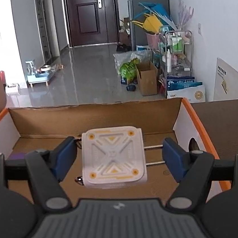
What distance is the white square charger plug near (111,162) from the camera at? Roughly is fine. 12 centimetres or so.
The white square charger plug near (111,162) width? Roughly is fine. That'd be about 4 centimetres.
